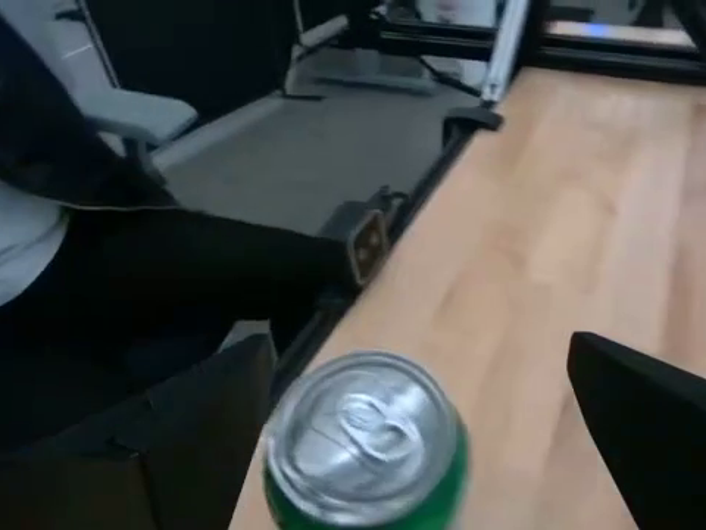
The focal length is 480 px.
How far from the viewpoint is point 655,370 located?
79mm

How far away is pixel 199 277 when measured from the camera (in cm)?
48.1

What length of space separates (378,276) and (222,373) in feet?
0.887

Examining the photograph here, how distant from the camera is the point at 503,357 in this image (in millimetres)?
289

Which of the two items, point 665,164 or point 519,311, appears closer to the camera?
point 519,311

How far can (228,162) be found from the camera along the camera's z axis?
82.86 inches

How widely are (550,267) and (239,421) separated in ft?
0.992

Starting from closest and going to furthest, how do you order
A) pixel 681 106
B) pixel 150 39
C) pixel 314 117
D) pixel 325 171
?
pixel 681 106
pixel 150 39
pixel 325 171
pixel 314 117

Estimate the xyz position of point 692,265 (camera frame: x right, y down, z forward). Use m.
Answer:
(0.244, 0.001, 0.326)

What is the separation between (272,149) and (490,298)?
1.960 metres

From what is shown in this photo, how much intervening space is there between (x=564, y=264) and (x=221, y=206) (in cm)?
167.7

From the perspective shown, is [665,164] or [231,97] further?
[231,97]

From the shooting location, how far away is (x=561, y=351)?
28.7 cm

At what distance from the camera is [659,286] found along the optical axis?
1.035 ft

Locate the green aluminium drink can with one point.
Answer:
[365, 439]

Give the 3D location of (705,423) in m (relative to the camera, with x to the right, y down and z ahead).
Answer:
(0.050, 0.023, 0.064)

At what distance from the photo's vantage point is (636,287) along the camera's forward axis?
0.317 metres

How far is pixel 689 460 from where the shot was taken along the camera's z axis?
67 mm
